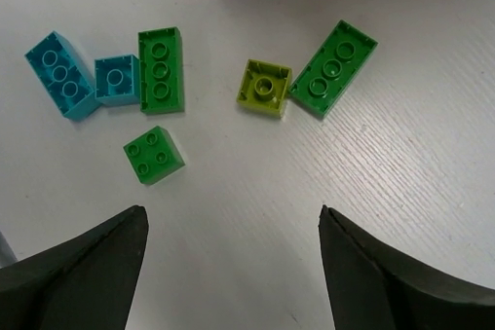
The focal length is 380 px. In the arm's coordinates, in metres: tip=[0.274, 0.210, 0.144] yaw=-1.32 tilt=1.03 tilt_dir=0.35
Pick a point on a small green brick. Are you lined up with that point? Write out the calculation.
Small green brick: at (154, 156)
Where the gripper would land if lowered vertically: (267, 220)
Offset right in the picture ~ -0.081 m
Offset up in the picture ~ 0.044 m
Picture right, in the arm's axes = (cos(yaw), sin(yaw)) = (cos(-1.32), sin(-1.32)) = (0.248, -0.969)
Picture up, in the arm's axes = (-sin(yaw), cos(yaw)) = (0.969, 0.248)
Move = offset right * picture right + offset up * picture up = -0.081 * (0.248, -0.969) + 0.044 * (0.969, 0.248) = (0.023, 0.089) m
New position = tip + move = (0.274, 0.210) + (0.023, 0.089) = (0.297, 0.299) m
Distance to move = sqrt(0.023**2 + 0.089**2) = 0.092 m
Lined up (within 0.02 m)? 0.092 >= 0.02, so no
